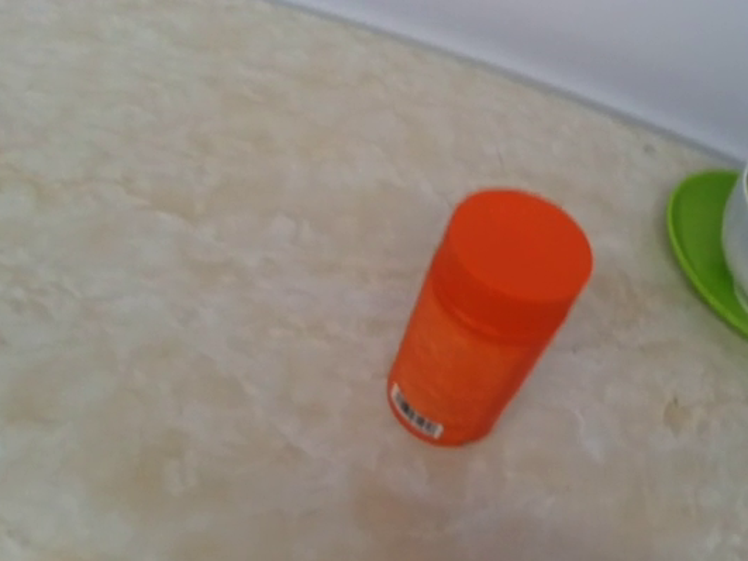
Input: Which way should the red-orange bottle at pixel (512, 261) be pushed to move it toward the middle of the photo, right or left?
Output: left
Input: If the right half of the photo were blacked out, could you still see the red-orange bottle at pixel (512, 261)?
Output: no
